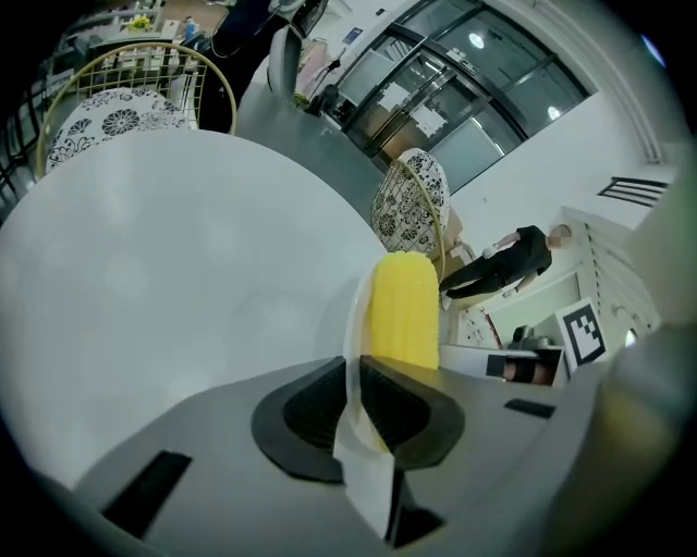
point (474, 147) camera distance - 1907 mm.
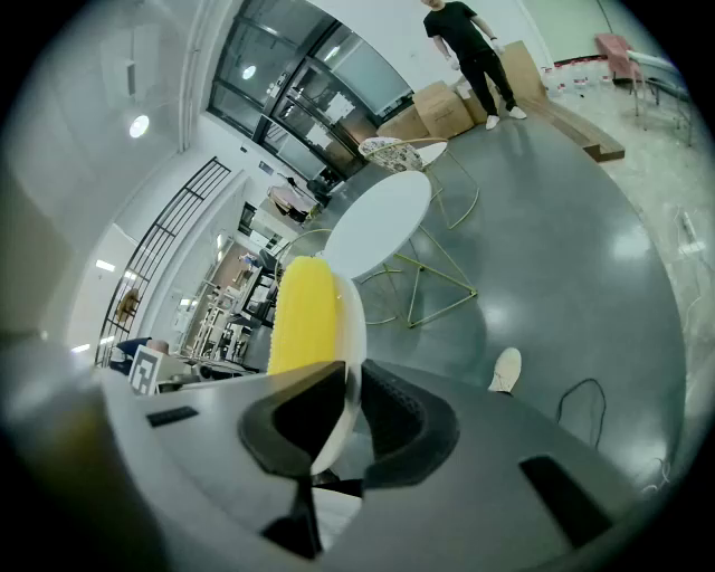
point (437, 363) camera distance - 761 mm.
